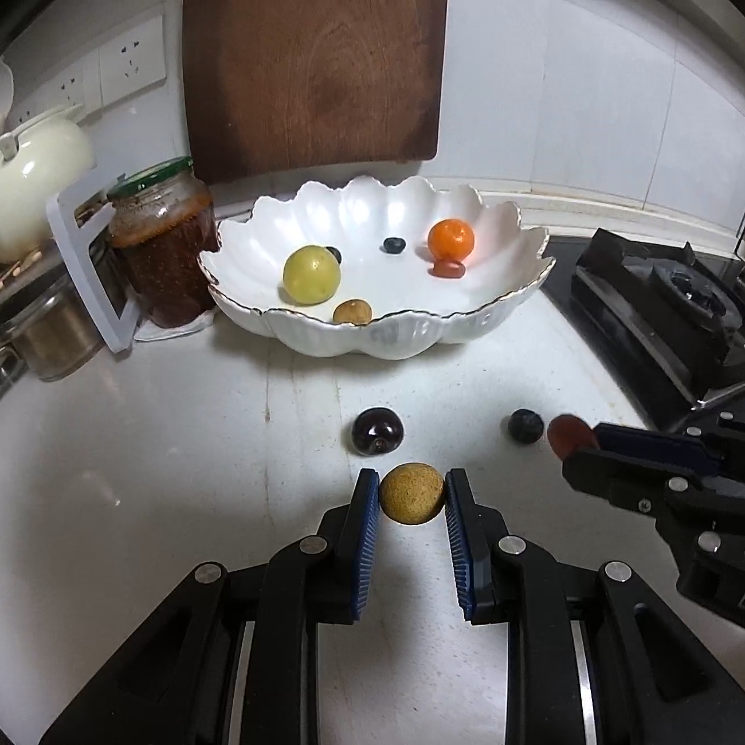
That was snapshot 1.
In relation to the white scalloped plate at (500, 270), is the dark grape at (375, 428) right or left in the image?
left
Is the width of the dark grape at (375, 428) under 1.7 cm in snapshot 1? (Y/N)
N
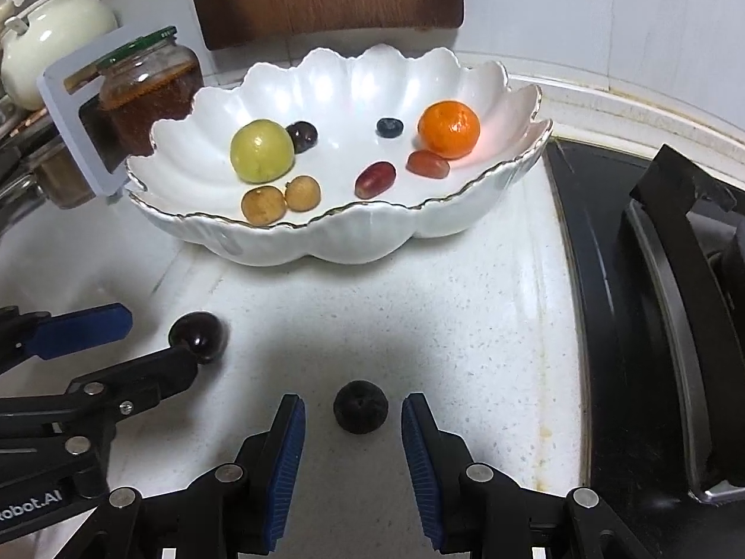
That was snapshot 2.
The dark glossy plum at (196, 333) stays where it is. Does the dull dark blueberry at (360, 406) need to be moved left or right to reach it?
left
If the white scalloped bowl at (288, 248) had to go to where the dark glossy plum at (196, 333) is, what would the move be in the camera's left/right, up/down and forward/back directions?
left: 4.7 cm, then down: 3.8 cm, then forward: 0.9 cm
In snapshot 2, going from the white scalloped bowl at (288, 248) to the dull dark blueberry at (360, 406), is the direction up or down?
down
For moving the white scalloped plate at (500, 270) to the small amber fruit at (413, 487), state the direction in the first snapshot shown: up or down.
down
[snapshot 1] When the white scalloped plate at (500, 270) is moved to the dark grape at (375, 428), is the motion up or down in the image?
down
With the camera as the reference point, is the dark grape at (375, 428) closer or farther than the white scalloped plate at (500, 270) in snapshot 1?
closer
